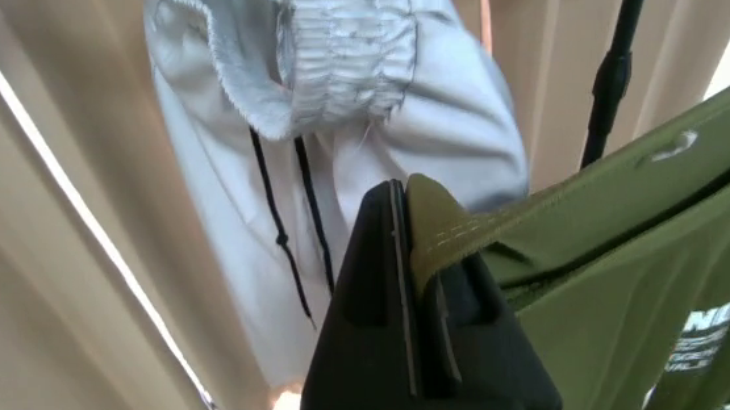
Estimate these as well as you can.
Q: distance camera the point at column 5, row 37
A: ~37.8 cm.
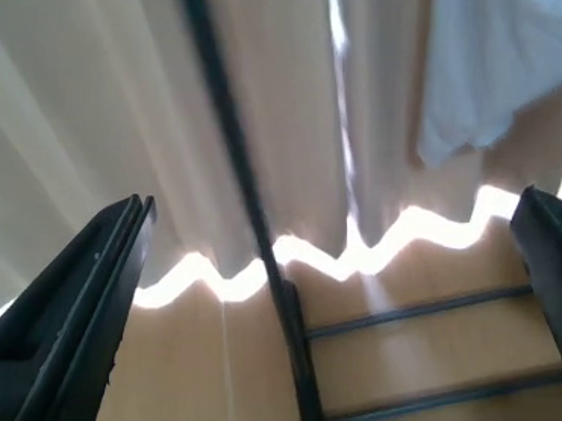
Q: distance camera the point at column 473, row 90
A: ~61.3 cm.
